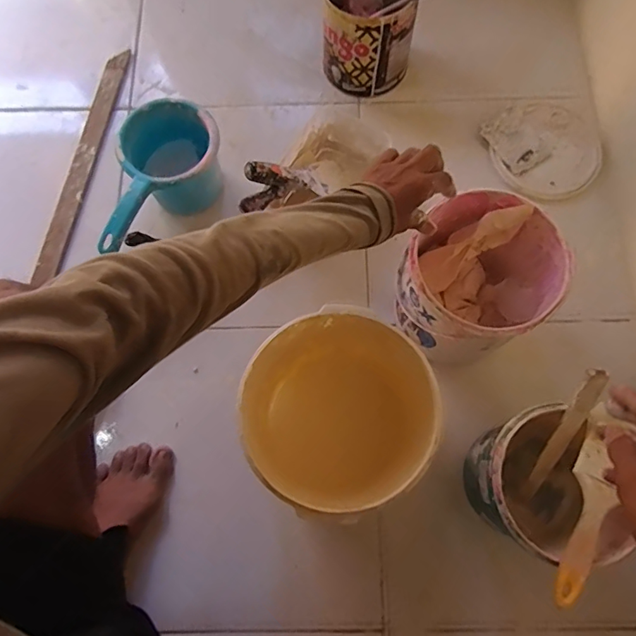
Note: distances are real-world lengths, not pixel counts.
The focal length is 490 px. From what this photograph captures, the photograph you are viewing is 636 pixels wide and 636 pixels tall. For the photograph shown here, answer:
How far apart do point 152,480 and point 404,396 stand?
1.184 ft

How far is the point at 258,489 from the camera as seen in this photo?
673mm

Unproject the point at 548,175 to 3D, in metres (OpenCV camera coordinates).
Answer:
(0.379, -0.235, 0.799)

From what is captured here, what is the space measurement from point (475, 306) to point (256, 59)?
600mm

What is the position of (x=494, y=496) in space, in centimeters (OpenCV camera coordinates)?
(18.8, 19.0, 51.7)

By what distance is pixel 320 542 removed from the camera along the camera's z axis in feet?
2.134

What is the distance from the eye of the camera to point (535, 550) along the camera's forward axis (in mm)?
496

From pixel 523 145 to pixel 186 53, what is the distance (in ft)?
2.019

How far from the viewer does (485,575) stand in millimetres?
668

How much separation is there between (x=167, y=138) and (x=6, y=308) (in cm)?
55.1

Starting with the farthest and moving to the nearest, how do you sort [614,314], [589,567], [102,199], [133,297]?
1. [102,199]
2. [614,314]
3. [589,567]
4. [133,297]

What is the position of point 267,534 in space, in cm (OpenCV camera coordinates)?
(-6.9, 29.3, 65.6)

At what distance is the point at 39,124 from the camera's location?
2.719ft

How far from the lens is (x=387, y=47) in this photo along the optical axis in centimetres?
75.9

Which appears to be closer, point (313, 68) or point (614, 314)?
point (614, 314)

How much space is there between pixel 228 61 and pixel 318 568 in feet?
2.792

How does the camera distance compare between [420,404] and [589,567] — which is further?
[420,404]

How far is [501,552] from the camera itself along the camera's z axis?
0.675 metres

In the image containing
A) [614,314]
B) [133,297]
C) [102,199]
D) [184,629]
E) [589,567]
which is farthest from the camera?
[102,199]

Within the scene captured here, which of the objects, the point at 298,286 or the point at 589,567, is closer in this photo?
the point at 589,567

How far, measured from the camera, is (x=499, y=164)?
799 millimetres

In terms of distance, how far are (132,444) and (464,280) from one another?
0.519 m

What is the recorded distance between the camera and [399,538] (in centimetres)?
74.2
